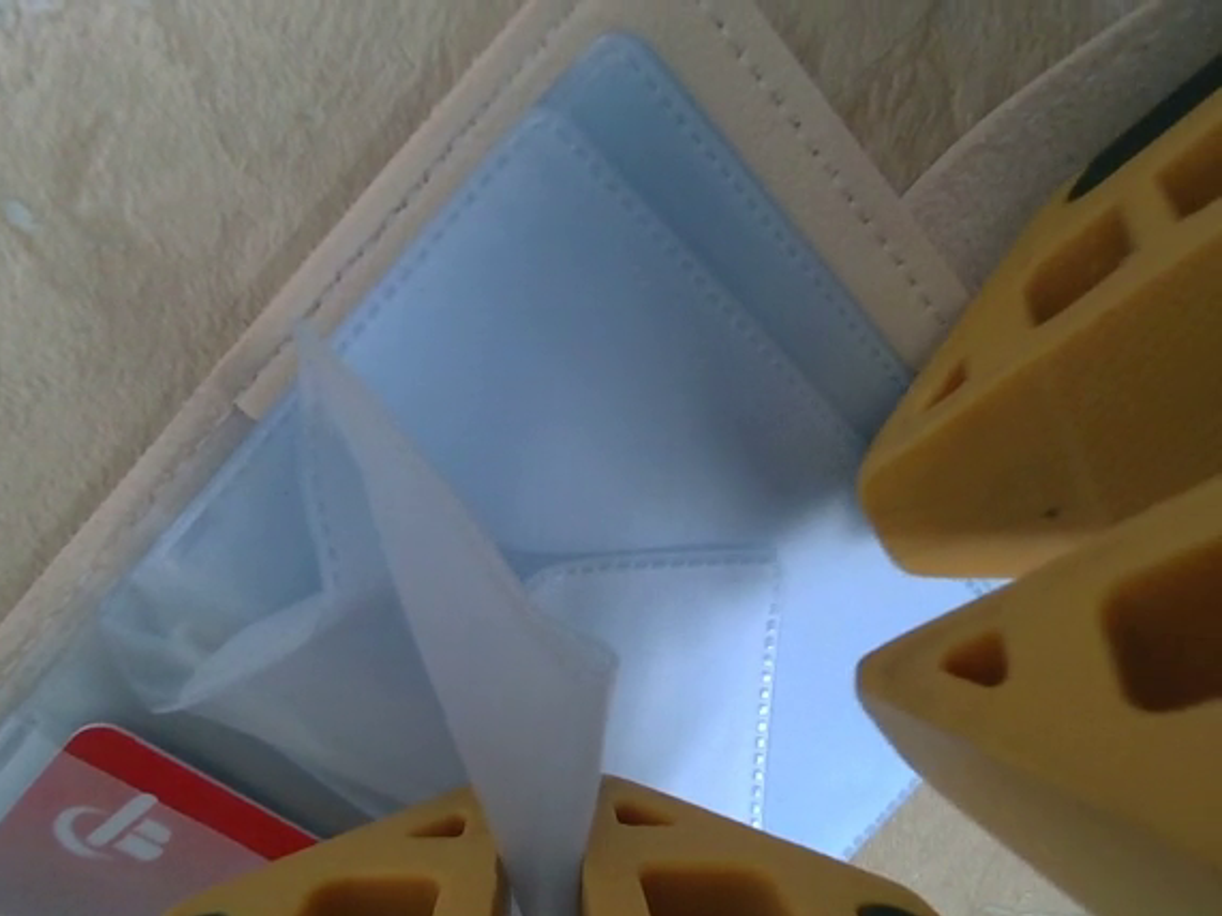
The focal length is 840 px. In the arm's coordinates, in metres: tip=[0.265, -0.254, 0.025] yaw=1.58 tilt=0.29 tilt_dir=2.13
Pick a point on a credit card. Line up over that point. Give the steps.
Credit card: pixel (48, 902)
Where the gripper would land: (535, 812)
Error right in the image ≈ -0.054 m
Error up in the image ≈ -0.010 m
Image right, in the arm's axes = (cos(yaw), sin(yaw)) = (cos(1.58), sin(1.58)) = (-0.009, 1.000)
Image up, in the arm's axes = (-sin(yaw), cos(yaw)) = (-1.000, -0.009)
Move = error right × image right + error up × image up = -0.054 × (-0.009, 1.000) + (-0.010) × (-1.000, -0.009) = (0.010, -0.054) m
Target = tip + move = (0.265, -0.254) + (0.010, -0.054) = (0.275, -0.308) m
Distance to move = √(0.010² + (-0.054)²) = 0.055 m
Already lined up (within 0.02 m)? 0.055 ≥ 0.02, so no
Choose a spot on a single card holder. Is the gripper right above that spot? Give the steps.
Single card holder: pixel (816, 129)
Where the gripper would land: (535, 812)
Error right in the image ≈ 0.032 m
Error up in the image ≈ 0.073 m
Image right, in the arm's axes = (cos(yaw), sin(yaw)) = (cos(1.58), sin(1.58)) = (-0.009, 1.000)
Image up, in the arm's axes = (-sin(yaw), cos(yaw)) = (-1.000, -0.009)
Move = error right × image right + error up × image up = 0.032 × (-0.009, 1.000) + 0.073 × (-1.000, -0.009) = (-0.073, 0.031) m
Target = tip + move = (0.265, -0.254) + (-0.073, 0.031) = (0.192, -0.223) m
Distance to move = √((-0.073)² + 0.031²) = 0.079 m
Lined up (within 0.02 m)? 0.079 ≥ 0.02, so no
